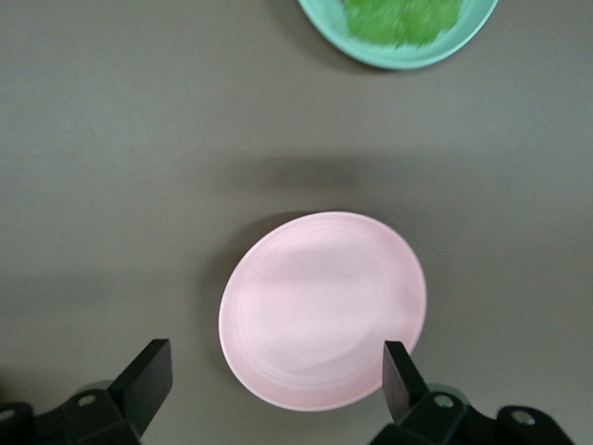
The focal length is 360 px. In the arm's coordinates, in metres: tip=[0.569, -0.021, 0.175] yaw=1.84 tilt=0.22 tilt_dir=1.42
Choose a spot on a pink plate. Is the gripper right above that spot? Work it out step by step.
Pink plate: pixel (330, 286)
Spot straight below the gripper: (251, 266)
Error right in the picture ≈ 0.076 m
Error up in the picture ≈ -0.030 m
Picture right, in the arm's axes = (cos(yaw), sin(yaw)) = (cos(1.84), sin(1.84)) = (-0.266, 0.964)
Picture up, in the arm's axes = (-sin(yaw), cos(yaw)) = (-0.964, -0.266)
Move = error right × picture right + error up × picture up = 0.076 × (-0.266, 0.964) + (-0.030) × (-0.964, -0.266) = (0.009, 0.081) m
Goal = tip + move = (0.569, -0.021) + (0.009, 0.081) = (0.578, 0.060) m
Distance to move = √(0.009² + 0.081²) = 0.081 m
Lined up (within 0.02 m)? 0.081 ≥ 0.02, so no
